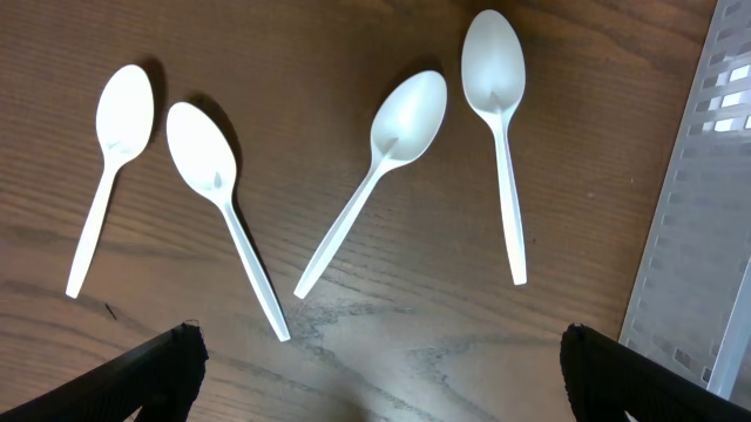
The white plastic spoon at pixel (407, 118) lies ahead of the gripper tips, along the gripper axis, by 16.1 centimetres.
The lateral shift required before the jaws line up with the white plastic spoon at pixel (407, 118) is 1.8 centimetres to the right.
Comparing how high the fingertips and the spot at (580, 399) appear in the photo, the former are higher.
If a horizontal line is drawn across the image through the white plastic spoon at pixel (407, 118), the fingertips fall below it.
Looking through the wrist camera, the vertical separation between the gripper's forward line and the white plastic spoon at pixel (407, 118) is 2.1 centimetres up.
